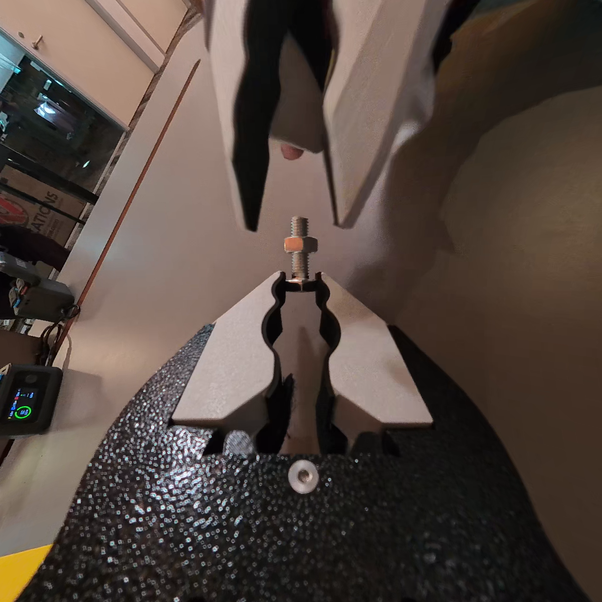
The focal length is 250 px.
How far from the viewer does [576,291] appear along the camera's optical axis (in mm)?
100

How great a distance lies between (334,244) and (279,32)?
102 mm

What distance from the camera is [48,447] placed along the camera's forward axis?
27.8 cm

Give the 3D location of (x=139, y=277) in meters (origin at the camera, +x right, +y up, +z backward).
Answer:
(-0.191, 0.027, -0.298)

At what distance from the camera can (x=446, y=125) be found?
0.502 feet

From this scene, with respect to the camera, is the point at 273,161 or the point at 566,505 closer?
the point at 566,505

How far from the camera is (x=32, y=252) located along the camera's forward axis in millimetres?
1335

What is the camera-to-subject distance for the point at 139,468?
54 mm

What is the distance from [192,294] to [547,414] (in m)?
0.242

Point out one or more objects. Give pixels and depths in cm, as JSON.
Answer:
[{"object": "nut", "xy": [300, 245], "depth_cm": 12.3}, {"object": "bolt", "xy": [300, 264], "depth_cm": 12.5}]

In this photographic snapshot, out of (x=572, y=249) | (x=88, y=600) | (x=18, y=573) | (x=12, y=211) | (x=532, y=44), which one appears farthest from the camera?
(x=12, y=211)

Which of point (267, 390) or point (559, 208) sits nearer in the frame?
point (267, 390)

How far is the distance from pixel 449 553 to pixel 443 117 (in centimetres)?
20.3

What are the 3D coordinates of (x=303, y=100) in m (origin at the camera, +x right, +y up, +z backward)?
(0.001, 0.084, -0.106)

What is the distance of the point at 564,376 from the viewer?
94 millimetres

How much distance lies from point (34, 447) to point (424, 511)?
0.440m

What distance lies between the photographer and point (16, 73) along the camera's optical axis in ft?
8.199

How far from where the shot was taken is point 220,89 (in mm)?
85
